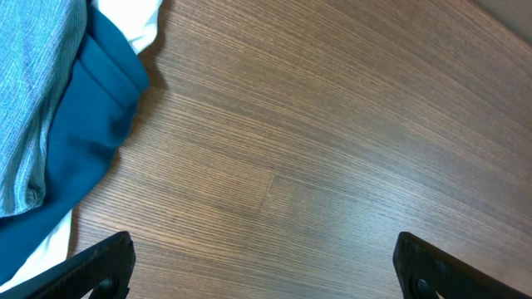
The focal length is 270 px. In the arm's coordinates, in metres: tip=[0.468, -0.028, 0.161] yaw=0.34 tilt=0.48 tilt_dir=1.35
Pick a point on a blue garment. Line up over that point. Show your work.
Blue garment: pixel (89, 129)
Spot straight below the gripper: (217, 175)
Error right in the image ≈ -0.094 m
Error up in the image ≈ 0.042 m
Image right, in the arm's axes = (cos(yaw), sin(yaw)) = (cos(0.34), sin(0.34)) = (0.943, 0.333)
Image up, in the arm's axes = (-sin(yaw), cos(yaw)) = (-0.333, 0.943)
Move = error right * image right + error up * image up = -0.094 * (0.943, 0.333) + 0.042 * (-0.333, 0.943) = (-0.103, 0.008) m
New position = tip + move = (0.468, -0.028) + (-0.103, 0.008) = (0.365, -0.020) m
Distance to move = sqrt((-0.103)^2 + 0.008^2) = 0.103 m
Already lined up (within 0.02 m)? 0.103 >= 0.02, so no
